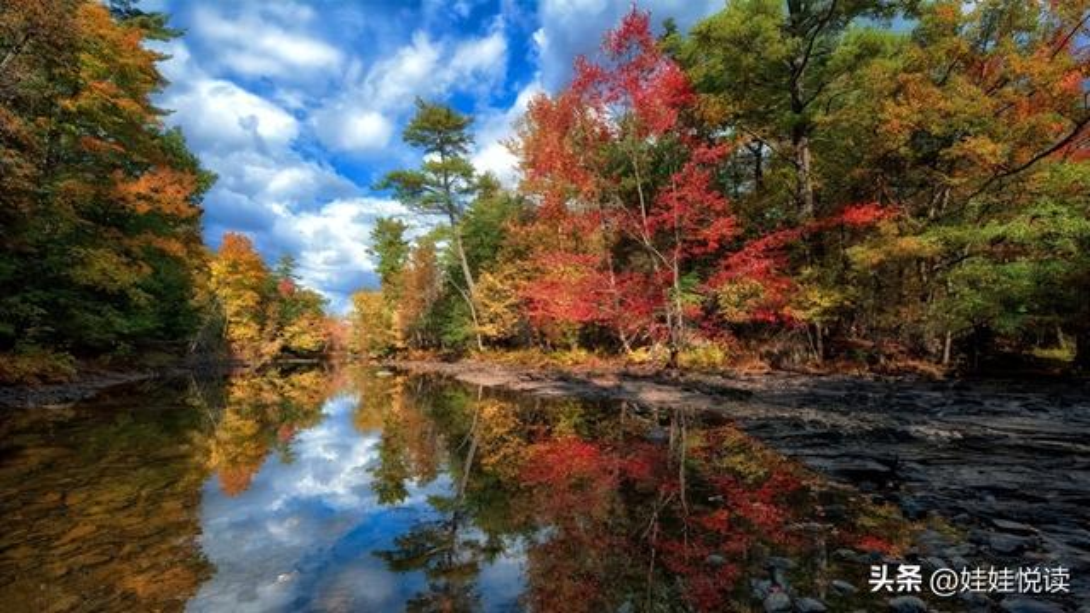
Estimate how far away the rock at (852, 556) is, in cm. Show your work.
Edge pixels: (833, 552), (870, 559)
Real size ≈ 32.3 cm
Apparent size = √((870 - 833)² + (559 - 552)²) = 38 px
Focal length ≈ 520 px
Depth = focal length · real size / apparent size = 520 · 32.3 / 38 = 442.0 cm
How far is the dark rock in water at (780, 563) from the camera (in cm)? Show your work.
Edge pixels: (763, 563), (797, 563)
Real size ≈ 29.5 cm
Apparent size = 797 - 763 = 34 px
Depth = focal length · real size / apparent size = 520 · 29.5 / 34 = 451.2 cm
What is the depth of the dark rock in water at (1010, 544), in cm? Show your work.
Edge pixels: (987, 540), (1027, 547)
Real size ≈ 35.4 cm
Apparent size = √((1027 - 987)² + (547 - 540)²) = 41 px
Depth = focal length · real size / apparent size = 520 · 35.4 / 41 = 449.0 cm
